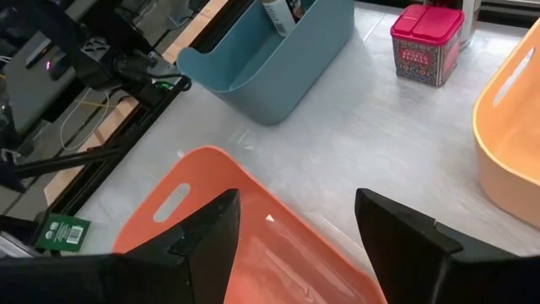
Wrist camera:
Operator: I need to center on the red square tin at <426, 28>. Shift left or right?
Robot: right
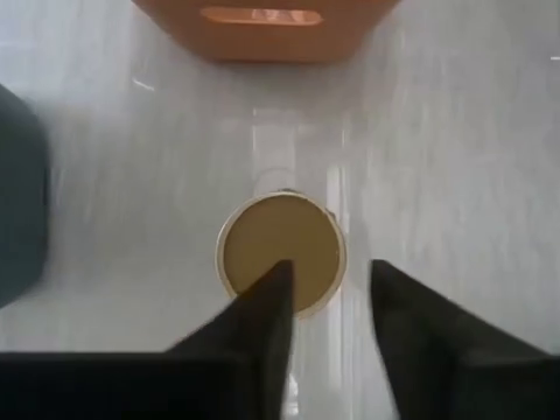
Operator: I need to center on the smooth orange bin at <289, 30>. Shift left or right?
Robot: left
